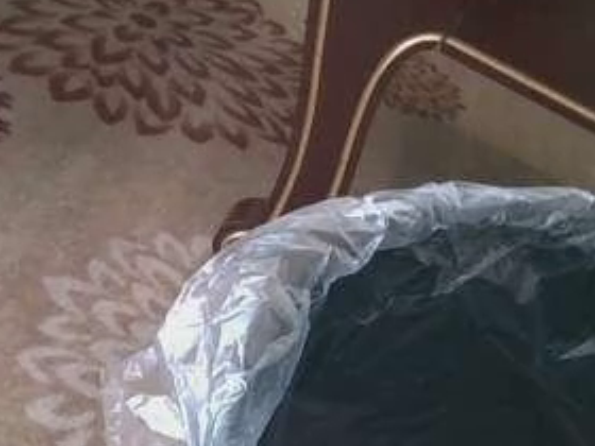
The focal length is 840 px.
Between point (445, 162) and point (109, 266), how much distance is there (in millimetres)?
664

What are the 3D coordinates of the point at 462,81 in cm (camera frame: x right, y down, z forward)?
(29.0, -25.2, 160.0)

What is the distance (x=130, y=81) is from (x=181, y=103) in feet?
0.236

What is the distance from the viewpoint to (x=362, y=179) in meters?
1.163

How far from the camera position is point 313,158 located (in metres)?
0.798

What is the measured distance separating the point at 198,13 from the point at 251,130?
303 millimetres

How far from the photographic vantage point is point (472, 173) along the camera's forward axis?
1.330 meters

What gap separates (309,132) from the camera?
2.574 feet

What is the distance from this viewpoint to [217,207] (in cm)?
96.0

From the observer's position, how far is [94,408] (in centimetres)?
66.4

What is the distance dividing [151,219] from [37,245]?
0.146 m

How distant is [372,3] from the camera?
0.715 meters

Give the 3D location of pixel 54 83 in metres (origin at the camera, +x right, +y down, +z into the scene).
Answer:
(-0.294, -0.169, 0.997)

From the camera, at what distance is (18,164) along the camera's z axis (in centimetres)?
85.6

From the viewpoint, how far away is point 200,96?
1135 millimetres

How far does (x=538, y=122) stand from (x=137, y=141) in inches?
34.44

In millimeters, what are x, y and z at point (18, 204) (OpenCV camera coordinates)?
(-277, -19, 808)
